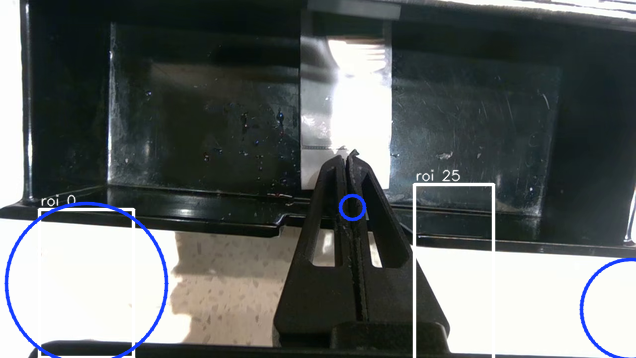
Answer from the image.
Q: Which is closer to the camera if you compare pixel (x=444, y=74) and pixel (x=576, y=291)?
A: pixel (x=444, y=74)
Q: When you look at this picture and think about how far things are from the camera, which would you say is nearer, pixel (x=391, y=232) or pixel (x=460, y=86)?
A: pixel (x=391, y=232)
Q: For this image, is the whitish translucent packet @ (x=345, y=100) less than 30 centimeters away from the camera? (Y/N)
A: Y.
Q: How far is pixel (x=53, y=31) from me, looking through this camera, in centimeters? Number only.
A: 10.4
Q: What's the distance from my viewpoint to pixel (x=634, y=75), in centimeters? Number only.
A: 11.4
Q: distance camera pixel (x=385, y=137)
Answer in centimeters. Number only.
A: 13.7
